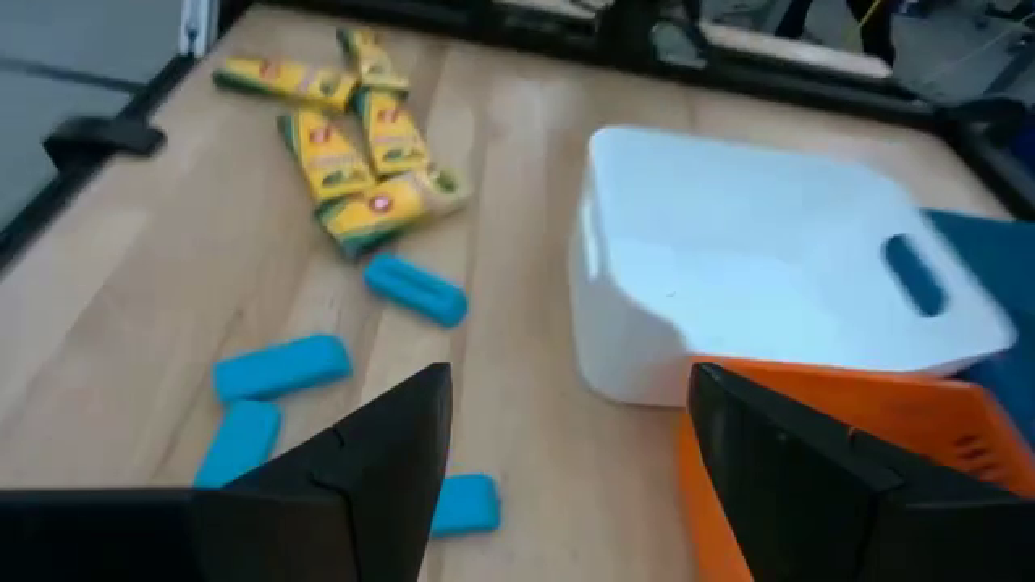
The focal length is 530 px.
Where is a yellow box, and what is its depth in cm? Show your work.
Location: (340, 177)
Edge pixels: (300, 165), (346, 141)
Span in pixels = √((346 − 300)² + (165 − 141)²) = 52 px
True span ≈ 3.5 cm
Depth = focal length × true span / span in pixels = 530 × 3.5 / 52 = 35.7 cm
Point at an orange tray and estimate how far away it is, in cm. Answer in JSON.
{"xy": [935, 414], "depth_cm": 25.3}
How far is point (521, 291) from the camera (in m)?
0.312
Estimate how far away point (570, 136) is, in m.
0.432
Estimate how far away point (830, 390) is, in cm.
24.3
